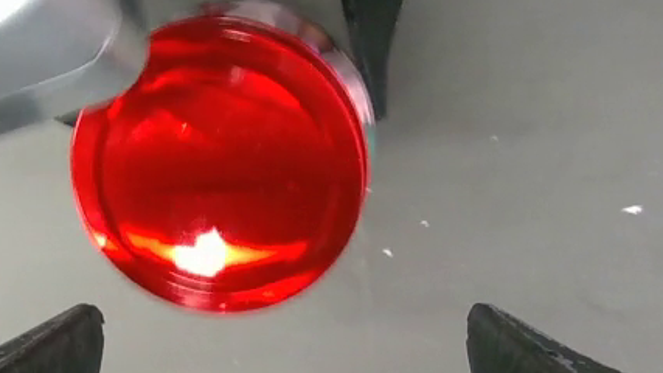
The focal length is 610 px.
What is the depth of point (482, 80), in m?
0.244
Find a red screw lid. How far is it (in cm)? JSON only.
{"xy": [222, 174], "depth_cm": 12.5}
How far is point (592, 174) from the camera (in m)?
0.255
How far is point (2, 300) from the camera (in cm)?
28.6
